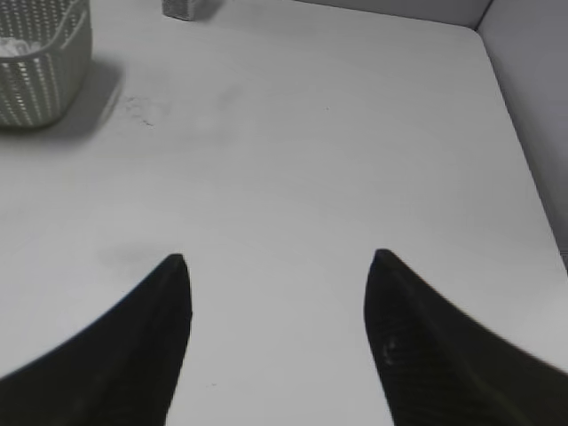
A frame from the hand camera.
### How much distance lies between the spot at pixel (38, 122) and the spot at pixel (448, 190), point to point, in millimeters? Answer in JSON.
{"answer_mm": 397}

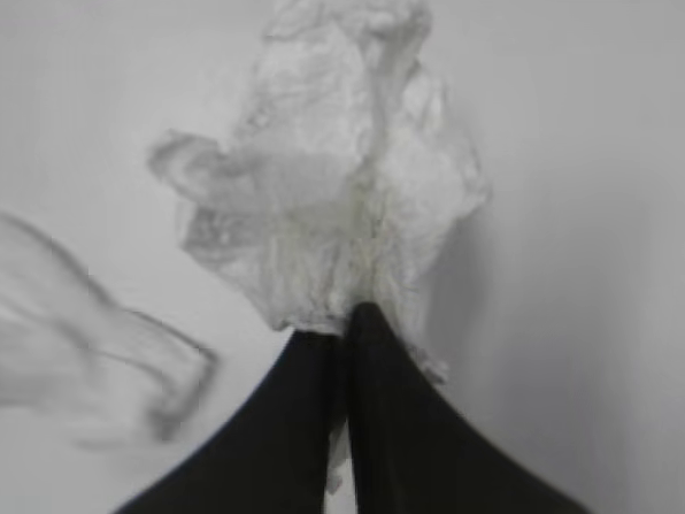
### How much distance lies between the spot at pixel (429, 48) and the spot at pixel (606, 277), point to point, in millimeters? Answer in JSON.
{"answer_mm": 107}

